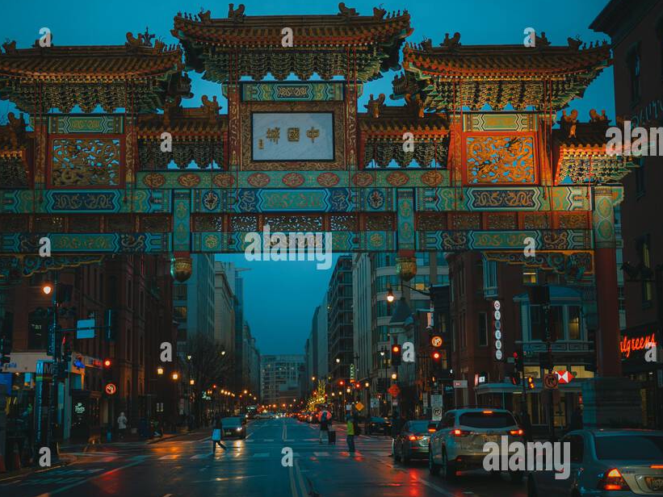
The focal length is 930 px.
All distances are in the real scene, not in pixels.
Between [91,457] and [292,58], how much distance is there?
71.3 ft

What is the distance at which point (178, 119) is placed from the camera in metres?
26.8

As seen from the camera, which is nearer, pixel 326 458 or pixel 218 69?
pixel 218 69

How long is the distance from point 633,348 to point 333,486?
2247 cm

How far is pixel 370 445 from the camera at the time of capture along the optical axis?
51568 mm

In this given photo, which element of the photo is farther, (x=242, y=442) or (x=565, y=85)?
(x=242, y=442)

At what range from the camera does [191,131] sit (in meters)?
26.7

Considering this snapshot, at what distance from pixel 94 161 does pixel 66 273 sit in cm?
3273

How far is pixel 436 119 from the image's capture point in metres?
27.3

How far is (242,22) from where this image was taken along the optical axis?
2680cm

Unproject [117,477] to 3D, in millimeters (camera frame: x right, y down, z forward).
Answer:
(-6506, 6959, 27641)

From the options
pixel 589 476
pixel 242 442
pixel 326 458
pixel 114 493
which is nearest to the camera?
pixel 589 476

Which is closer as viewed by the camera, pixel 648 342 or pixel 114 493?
pixel 114 493

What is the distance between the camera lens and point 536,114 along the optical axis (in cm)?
2763

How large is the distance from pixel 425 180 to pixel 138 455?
21193mm

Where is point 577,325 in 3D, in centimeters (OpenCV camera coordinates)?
(1770, 557, 6736)

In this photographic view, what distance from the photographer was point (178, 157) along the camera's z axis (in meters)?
27.0

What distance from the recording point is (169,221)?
26.6m

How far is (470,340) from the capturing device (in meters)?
71.0

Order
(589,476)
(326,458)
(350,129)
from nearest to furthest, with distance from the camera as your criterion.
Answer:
(589,476) → (350,129) → (326,458)

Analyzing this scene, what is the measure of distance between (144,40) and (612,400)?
1719 centimetres

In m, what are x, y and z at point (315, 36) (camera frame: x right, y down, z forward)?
(-0.47, -6.04, 26.66)

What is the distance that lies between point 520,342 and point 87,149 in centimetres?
4599
